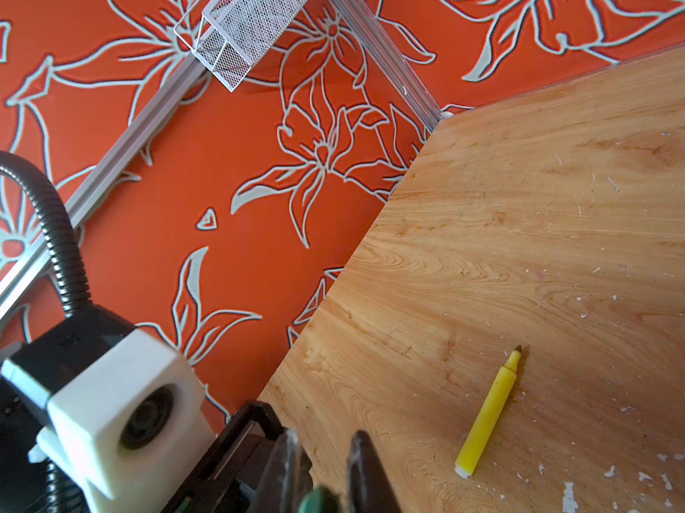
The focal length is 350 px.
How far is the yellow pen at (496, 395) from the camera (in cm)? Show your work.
Real size ≈ 12.3 cm
Endpoints: (460, 475), (520, 345)
Size in pixels = √((520 - 460)² + (475 - 345)²) = 143 px
Distance from the camera = focal length · real size / size in pixels = 350 · 12.3 / 143 = 30.1 cm
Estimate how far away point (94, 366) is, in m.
0.098
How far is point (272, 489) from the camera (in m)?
0.071
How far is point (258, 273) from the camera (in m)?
0.679
